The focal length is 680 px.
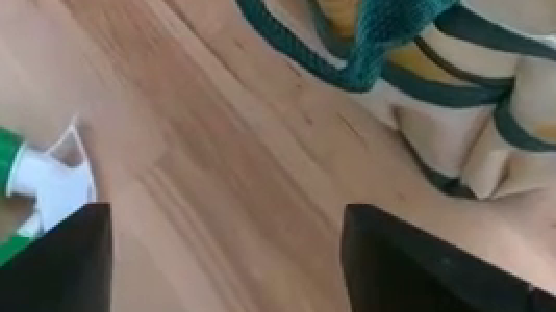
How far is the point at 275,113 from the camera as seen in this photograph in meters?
0.343

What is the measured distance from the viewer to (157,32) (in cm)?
35.9

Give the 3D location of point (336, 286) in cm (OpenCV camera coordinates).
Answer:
(2.5, 5.8, 31.7)

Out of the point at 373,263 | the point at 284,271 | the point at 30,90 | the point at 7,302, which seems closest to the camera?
the point at 7,302

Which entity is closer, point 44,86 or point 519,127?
point 519,127

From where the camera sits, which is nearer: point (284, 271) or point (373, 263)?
point (373, 263)

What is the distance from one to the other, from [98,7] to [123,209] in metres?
0.118

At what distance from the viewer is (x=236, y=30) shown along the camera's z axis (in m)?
0.358

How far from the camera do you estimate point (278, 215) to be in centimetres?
32.7

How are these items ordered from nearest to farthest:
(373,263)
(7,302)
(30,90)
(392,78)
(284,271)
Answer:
1. (7,302)
2. (373,263)
3. (392,78)
4. (284,271)
5. (30,90)

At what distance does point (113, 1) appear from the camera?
1.201 ft

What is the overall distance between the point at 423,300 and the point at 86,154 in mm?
279

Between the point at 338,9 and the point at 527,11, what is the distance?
0.535 ft

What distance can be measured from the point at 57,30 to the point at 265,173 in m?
0.143

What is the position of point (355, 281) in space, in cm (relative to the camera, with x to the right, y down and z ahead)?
(1.1, 1.9, 10.4)

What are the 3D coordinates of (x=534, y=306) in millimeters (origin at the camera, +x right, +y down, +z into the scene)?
(26, 15, 75)

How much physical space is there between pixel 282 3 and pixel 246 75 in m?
0.047

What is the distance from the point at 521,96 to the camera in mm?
223

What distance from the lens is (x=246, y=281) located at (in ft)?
1.042

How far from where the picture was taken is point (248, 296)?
1.035ft

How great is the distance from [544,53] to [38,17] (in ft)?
0.895

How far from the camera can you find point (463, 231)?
0.323m
